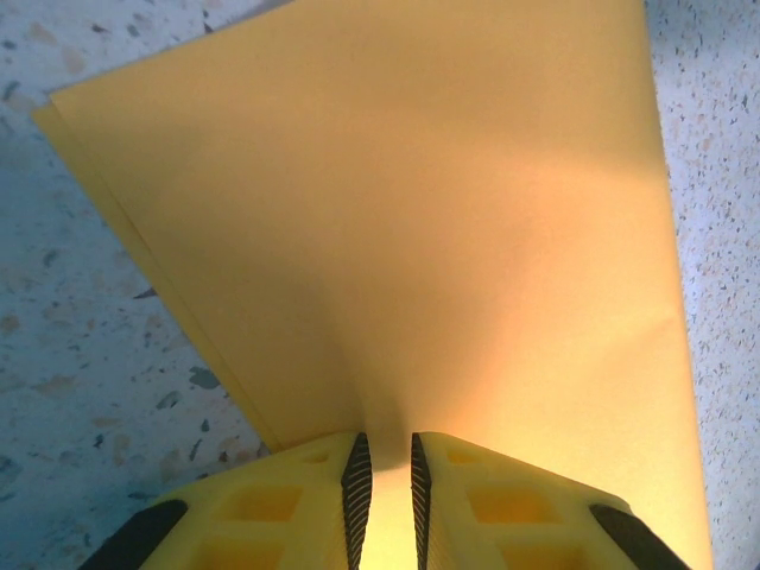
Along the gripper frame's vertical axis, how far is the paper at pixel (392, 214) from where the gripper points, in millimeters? 46 millimeters up
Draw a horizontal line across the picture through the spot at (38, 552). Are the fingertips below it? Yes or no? no
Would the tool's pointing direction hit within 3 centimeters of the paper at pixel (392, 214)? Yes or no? no
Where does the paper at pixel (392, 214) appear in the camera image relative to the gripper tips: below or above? above
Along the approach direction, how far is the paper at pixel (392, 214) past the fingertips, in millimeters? 12 millimeters
